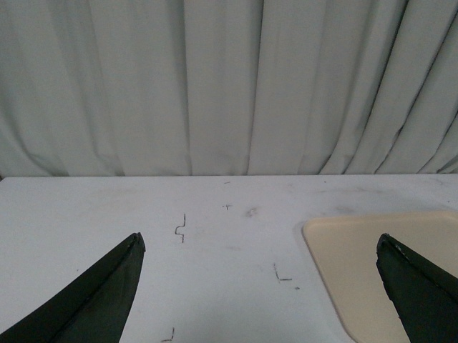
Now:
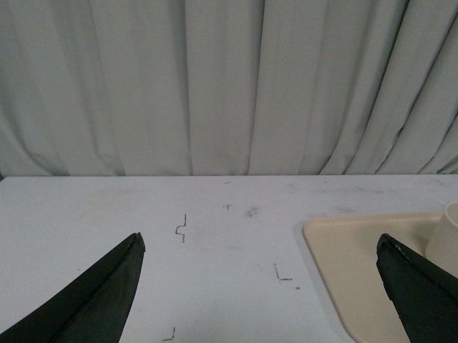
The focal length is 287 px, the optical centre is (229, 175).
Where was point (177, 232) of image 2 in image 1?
[176, 232]
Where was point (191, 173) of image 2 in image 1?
[190, 173]
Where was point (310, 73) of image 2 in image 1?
[309, 72]
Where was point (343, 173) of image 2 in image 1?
[343, 172]
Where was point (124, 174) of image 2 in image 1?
[124, 174]
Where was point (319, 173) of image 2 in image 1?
[319, 173]
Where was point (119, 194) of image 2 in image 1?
[118, 194]
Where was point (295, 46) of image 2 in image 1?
[295, 46]
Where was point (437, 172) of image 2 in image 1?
[437, 172]
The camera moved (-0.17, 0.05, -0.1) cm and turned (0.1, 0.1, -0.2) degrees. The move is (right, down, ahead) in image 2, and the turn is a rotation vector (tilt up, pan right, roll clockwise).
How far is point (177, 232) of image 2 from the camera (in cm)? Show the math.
In image 1: (176, 232)
Lens distortion: small
With the camera's turn undone = (176, 232) rotated by (-0.1, -0.1, 0.2) degrees = (175, 232)
Shift in x = 175 − 177 = -2 px, too small to triangulate
Estimated depth ≈ 47.0 cm
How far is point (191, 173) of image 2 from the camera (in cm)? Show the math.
In image 1: (190, 173)
Lens distortion: small
With the camera's turn undone = (190, 173) rotated by (-0.1, -0.1, 0.2) degrees = (189, 173)
Shift in x = 189 − 191 = -2 px, too small to triangulate
Estimated depth ≈ 61.3 cm
